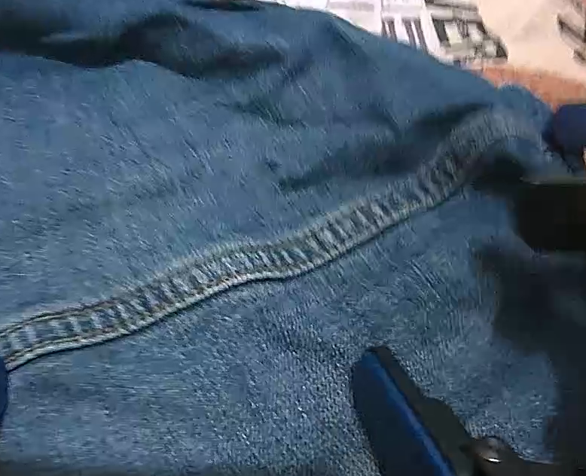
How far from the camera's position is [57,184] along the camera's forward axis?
13.3 centimetres

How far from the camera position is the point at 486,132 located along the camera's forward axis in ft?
0.463

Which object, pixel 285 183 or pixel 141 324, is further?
pixel 285 183

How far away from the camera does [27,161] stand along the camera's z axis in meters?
0.136

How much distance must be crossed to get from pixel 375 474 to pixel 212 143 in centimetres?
11.3

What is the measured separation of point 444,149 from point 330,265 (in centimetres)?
5.5

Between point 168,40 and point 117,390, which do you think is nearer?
point 117,390

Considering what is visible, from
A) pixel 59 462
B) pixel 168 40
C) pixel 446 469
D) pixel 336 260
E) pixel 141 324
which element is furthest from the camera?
pixel 168 40

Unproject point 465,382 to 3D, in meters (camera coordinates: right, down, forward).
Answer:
(0.048, 0.038, 0.116)

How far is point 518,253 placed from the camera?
13.1 cm

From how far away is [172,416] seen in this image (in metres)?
0.103

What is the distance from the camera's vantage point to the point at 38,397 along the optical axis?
0.326 feet

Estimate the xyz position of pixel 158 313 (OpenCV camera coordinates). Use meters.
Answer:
(-0.035, 0.020, 0.118)

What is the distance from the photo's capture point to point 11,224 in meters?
0.124

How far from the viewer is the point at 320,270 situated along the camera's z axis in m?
0.135

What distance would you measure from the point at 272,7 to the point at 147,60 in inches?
2.18

